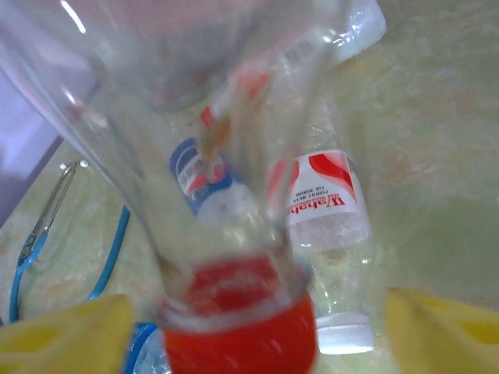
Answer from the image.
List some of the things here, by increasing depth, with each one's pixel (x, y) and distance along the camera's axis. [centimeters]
- white translucent plastic bottle: [328, 220]; 18.4 cm
- blue stethoscope: [35, 241]; 45.3 cm

